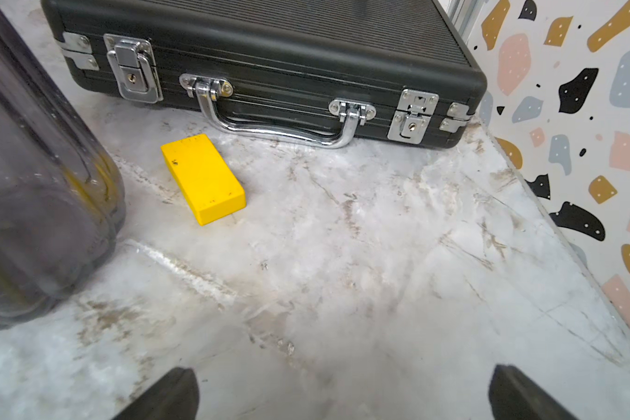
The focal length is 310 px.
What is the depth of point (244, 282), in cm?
17.1
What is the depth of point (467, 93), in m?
0.23
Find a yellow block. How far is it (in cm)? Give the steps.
Location: (211, 189)
Opposite edges: (180, 189), (225, 164)
Span in the image = sqrt((225 - 180)^2 + (189 - 164)^2) = 51 px
Actual span ≈ 3.0 cm
Depth = focal length * actual span / span in the image = 310 * 3.0 / 51 = 18.2 cm
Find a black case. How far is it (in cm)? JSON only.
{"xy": [307, 33], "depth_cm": 21.6}
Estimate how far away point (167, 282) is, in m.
0.16
